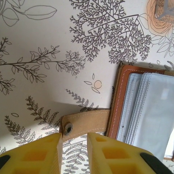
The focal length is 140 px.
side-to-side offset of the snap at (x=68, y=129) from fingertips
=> Left: 0.5 cm
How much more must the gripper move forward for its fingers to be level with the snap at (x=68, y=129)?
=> 2.0 cm
